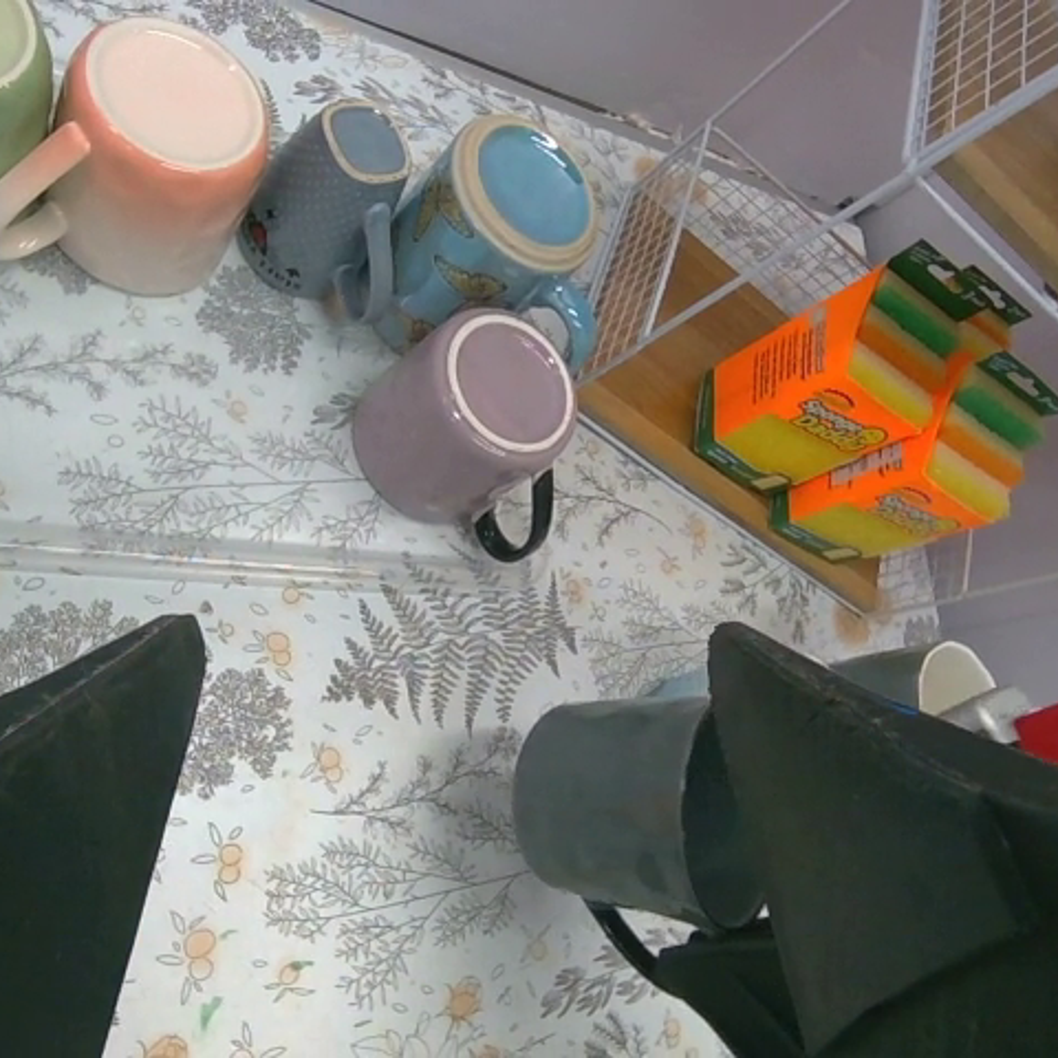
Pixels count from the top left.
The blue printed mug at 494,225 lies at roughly 392 mm from the camera.
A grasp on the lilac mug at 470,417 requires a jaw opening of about 95 mm.
